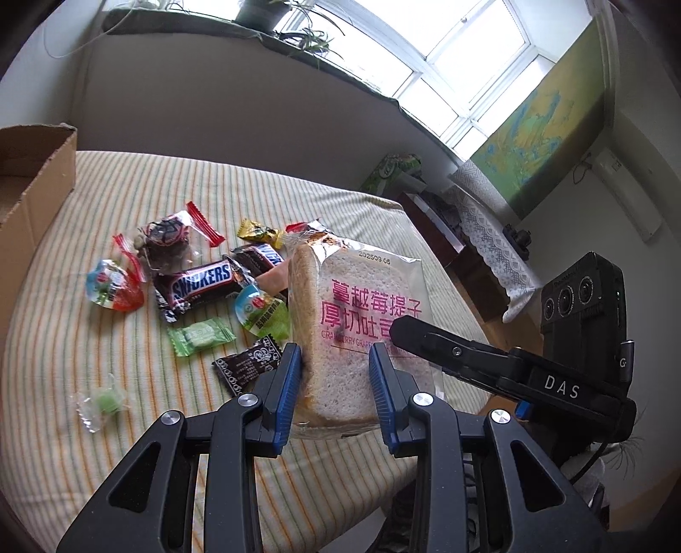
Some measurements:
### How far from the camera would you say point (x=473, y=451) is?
The camera is 2.4 in from point (x=473, y=451).

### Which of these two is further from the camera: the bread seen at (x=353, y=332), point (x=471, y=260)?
It would be point (x=471, y=260).

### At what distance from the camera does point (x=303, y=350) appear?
Roughly 4.7 in from the viewpoint.

